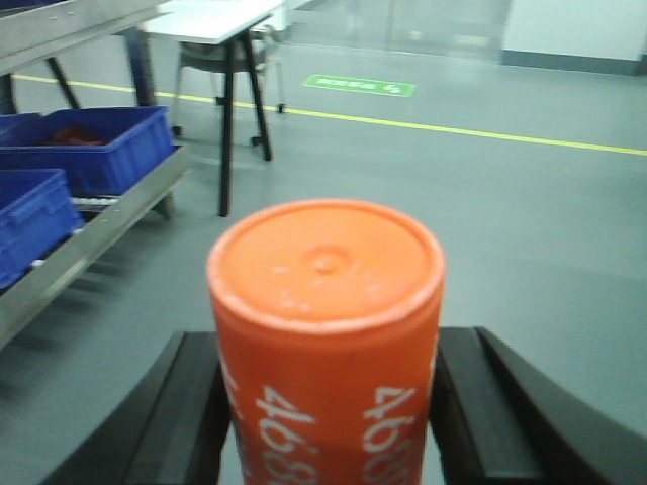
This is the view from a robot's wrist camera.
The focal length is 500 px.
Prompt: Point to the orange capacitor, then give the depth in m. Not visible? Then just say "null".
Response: (326, 334), 0.08 meters

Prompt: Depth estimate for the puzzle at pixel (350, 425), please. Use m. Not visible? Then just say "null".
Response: null

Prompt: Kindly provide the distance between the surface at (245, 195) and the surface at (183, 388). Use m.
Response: Close to 2.19 meters.

